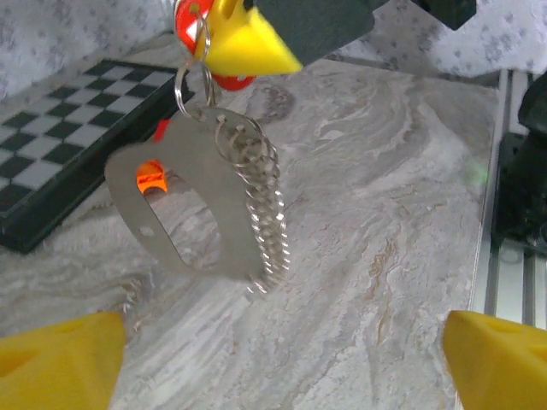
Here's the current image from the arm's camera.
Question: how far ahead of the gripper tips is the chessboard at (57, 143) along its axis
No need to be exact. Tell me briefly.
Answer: Looks like 34 centimeters.

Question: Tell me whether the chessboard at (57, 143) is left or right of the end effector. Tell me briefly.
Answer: Left, I think.

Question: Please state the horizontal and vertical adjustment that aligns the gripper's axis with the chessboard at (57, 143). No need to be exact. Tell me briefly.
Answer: It's 29 centimeters to the left and 4 centimeters down.

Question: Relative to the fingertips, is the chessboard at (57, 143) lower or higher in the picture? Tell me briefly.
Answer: In the picture, the chessboard at (57, 143) appears higher than the fingertips.

